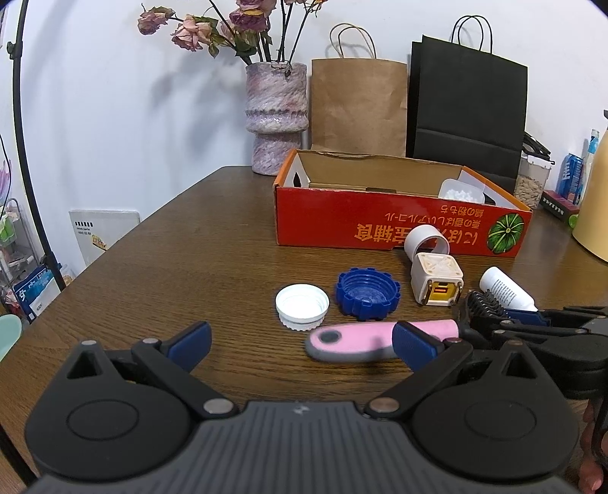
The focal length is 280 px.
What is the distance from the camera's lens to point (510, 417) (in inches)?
1.74

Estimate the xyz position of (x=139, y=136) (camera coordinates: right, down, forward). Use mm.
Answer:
(-485, -349, 689)

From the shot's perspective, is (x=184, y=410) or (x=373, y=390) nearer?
(x=184, y=410)

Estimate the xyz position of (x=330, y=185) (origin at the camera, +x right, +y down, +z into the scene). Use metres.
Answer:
(0.051, -0.126, 0.511)

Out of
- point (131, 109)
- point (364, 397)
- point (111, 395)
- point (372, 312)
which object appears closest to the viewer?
point (111, 395)

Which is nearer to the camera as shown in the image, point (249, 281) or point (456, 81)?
point (249, 281)

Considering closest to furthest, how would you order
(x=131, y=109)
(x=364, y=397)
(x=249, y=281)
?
(x=364, y=397) → (x=249, y=281) → (x=131, y=109)

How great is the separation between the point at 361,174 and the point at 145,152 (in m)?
0.634

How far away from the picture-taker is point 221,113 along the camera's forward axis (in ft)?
2.081

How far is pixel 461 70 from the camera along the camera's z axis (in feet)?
1.345

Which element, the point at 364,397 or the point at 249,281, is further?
the point at 249,281

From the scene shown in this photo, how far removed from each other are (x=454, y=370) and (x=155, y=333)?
0.214 meters

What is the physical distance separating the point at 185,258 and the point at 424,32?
0.672 metres

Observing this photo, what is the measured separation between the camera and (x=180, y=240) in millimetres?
337

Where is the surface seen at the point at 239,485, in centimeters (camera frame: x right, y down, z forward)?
(-1.1, 4.0, 3.5)

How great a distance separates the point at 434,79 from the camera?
432 millimetres

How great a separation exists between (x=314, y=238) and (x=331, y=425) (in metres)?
0.269

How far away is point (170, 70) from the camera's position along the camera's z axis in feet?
1.912

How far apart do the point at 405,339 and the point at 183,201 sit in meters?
0.441

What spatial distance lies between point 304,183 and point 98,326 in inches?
14.70

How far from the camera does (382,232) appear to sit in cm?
30.8

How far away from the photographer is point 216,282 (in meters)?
0.266

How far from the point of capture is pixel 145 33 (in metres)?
0.405
